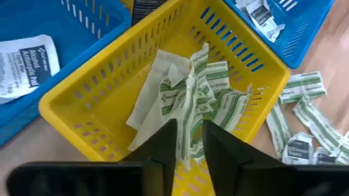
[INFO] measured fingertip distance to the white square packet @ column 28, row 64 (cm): 13.8
